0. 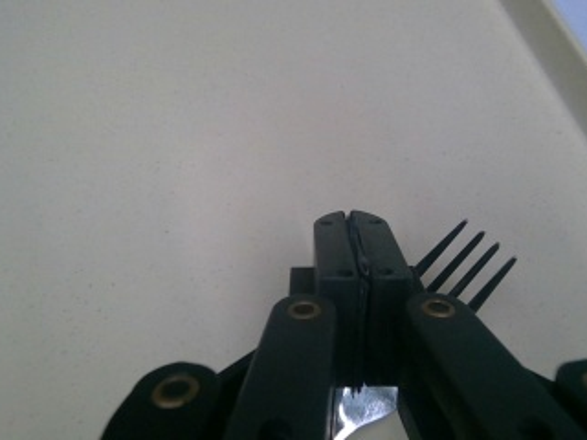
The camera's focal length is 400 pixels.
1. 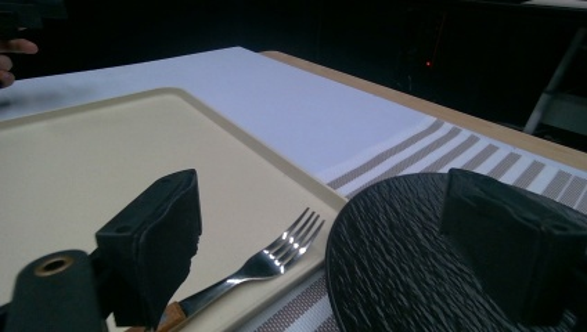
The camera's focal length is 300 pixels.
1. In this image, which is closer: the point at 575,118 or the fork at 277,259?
Going with the fork at 277,259.
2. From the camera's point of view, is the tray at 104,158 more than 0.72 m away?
No.
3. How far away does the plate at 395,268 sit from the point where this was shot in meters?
It's 0.192 m away.
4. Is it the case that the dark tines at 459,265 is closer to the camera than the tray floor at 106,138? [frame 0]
Yes.
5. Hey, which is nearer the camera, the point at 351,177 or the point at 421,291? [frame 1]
The point at 421,291 is closer.
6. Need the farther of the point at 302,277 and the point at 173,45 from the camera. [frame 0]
the point at 173,45
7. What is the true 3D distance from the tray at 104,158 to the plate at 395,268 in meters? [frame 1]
I get 0.293 m.
